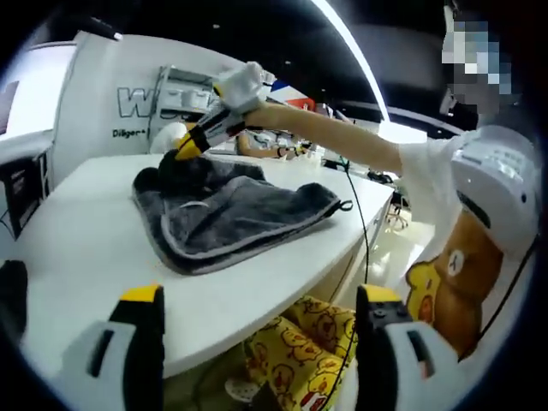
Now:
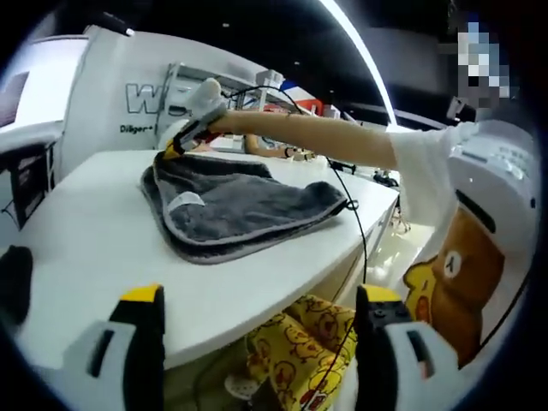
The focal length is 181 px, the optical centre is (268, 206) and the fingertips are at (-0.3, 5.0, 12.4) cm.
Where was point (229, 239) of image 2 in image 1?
[218, 250]
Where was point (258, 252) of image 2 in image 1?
[248, 259]
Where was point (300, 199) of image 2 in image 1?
[292, 202]
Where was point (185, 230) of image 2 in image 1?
[177, 240]
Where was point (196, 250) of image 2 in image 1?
[187, 262]
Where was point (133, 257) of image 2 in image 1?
[126, 269]
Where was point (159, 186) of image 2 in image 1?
[151, 192]
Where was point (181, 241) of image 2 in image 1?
[173, 252]
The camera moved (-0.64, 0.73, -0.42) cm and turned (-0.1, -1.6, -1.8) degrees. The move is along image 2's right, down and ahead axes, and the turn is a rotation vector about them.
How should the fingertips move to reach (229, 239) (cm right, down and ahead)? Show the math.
Same point in image 1: (218, 250)
Lens distortion: small
Corrected for the turn = (218, 250) rotated by (0.1, 1.6, 1.8) degrees = (222, 248)
Shift in y = 248 - 239 = 9 px, too small to triangulate
Estimated depth ≈ 18.7 cm
Right of the camera ≈ -4.2 cm
Down from the camera ≈ 3.6 cm
Offset = (right, down, depth) - fingertips = (-4.2, 3.6, 18.7) - (-0.3, 5.0, 12.4) = (-3.9, -1.4, 6.3) cm
Is that point where the fingertips would close? no
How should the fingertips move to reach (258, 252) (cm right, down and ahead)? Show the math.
Same point in image 1: (248, 259)
Lens distortion: small
Corrected for the turn = (248, 259) rotated by (0.1, 1.6, 1.8) degrees = (251, 258)
Shift in x = 251 - 258 = -7 px, too small to triangulate
Estimated depth ≈ 20.5 cm
Right of the camera ≈ -1.3 cm
Down from the camera ≈ 5.3 cm
Offset = (right, down, depth) - fingertips = (-1.3, 5.3, 20.5) - (-0.3, 5.0, 12.4) = (-1.0, 0.3, 8.1) cm
Is that point where the fingertips would close? no
